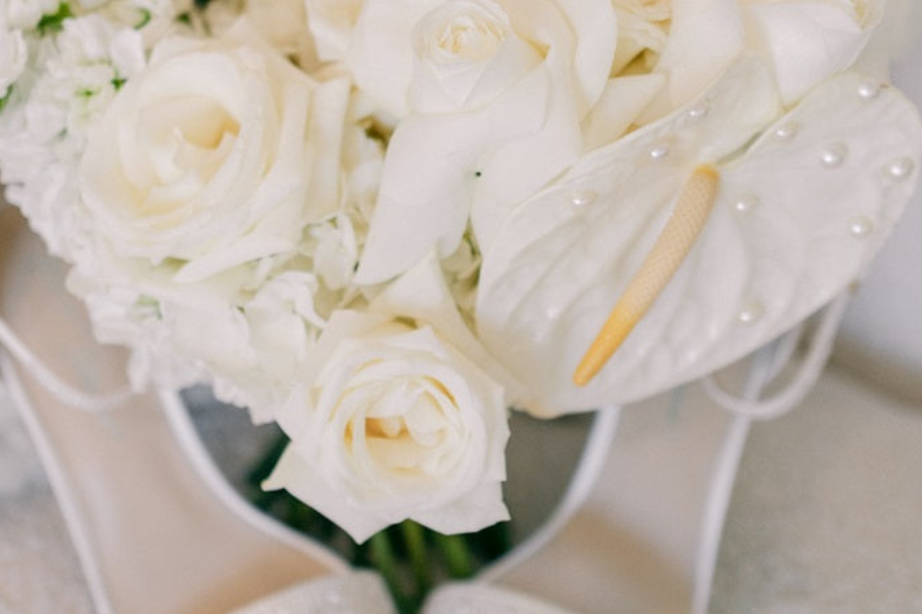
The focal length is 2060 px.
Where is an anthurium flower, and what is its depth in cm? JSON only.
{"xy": [692, 238], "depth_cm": 46.7}
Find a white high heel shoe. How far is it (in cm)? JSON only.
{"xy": [195, 578], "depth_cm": 61.9}
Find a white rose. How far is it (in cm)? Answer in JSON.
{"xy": [476, 76], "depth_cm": 43.6}
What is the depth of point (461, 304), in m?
0.50
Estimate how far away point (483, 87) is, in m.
0.44
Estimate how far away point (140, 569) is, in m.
0.62
